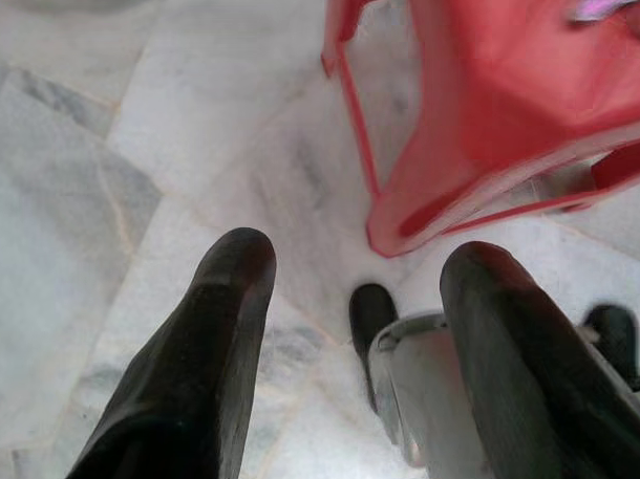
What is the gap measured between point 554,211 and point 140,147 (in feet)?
2.12

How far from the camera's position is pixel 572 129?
0.665 feet

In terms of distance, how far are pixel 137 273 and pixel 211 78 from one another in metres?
0.33

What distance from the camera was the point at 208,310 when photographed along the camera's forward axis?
69mm

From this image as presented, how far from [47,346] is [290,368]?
0.38m

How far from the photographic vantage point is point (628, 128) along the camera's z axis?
0.686ft

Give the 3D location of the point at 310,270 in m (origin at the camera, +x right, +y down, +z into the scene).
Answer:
(-0.015, 0.048, 0.641)

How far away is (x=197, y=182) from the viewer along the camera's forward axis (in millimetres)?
663

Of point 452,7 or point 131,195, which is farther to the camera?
point 131,195

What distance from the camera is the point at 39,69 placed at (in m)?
0.69

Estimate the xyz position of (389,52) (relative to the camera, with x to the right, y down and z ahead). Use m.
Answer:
(0.108, -0.288, 0.653)

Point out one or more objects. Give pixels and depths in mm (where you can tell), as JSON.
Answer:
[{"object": "stool", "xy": [492, 108], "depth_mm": 207}, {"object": "keys", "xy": [608, 5]}]

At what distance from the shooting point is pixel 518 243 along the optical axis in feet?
2.06

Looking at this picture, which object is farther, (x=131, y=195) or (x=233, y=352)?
(x=131, y=195)

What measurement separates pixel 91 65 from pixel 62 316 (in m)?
0.40

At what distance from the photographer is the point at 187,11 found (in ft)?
2.24

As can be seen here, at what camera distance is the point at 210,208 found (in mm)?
658

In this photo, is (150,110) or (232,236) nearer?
(232,236)
